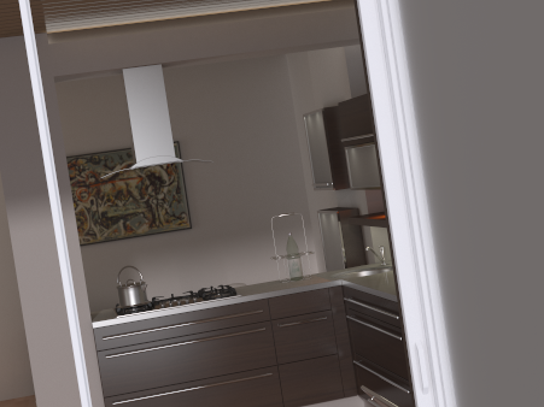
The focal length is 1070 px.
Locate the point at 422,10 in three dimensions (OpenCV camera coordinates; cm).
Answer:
(48, -62, 341)

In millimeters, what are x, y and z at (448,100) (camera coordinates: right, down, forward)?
(566, -332, 3430)

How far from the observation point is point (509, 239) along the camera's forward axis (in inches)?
137

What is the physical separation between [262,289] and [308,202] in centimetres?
302

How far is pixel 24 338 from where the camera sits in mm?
9408

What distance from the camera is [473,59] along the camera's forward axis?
345 cm

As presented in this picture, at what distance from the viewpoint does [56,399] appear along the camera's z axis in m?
6.58

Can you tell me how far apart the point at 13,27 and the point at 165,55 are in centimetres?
98

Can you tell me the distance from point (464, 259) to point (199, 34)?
368 cm

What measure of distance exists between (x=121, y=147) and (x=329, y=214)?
250cm

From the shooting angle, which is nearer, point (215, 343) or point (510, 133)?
point (510, 133)

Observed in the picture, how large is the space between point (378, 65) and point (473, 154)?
422mm

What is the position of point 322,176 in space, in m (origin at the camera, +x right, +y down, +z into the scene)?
(0.38, -0.20, 7.94)

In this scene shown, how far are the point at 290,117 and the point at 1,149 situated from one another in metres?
3.84

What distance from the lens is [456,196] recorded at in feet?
11.3

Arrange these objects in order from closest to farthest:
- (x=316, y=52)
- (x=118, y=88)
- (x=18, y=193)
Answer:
(x=18, y=193), (x=316, y=52), (x=118, y=88)

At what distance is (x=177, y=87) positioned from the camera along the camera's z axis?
9.66 metres

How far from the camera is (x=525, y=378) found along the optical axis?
349 centimetres

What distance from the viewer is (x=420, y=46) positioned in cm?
341

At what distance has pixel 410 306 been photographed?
3.47 m

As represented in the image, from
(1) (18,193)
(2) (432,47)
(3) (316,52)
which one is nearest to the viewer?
(2) (432,47)

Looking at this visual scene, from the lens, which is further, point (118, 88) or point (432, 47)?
point (118, 88)
